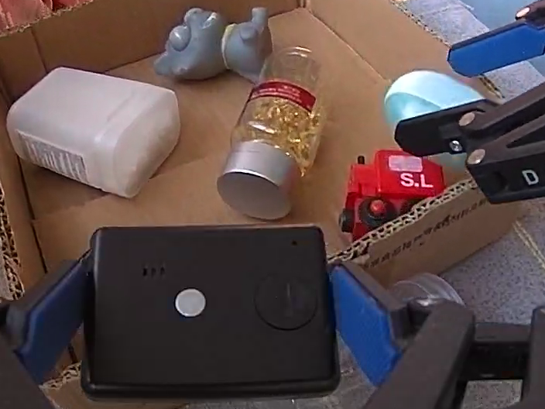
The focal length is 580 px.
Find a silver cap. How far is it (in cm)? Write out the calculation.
Position in the image: (259, 184)
Edges: (223, 169), (290, 189)
Size in the image = √((290 − 223)² + (189 − 169)²) = 70 px
True size ≈ 3.4 cm
Depth = focal length × true size / size in the image = 580 × 3.4 / 70 = 28.2 cm
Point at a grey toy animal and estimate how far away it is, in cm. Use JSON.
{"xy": [217, 46], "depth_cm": 36.9}
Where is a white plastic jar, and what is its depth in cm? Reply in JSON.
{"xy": [94, 131], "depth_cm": 29.8}
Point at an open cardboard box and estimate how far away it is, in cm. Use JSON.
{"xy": [365, 11], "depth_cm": 36.6}
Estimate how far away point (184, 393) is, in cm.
13.0
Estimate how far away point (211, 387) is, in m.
0.129
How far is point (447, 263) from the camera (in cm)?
27.2
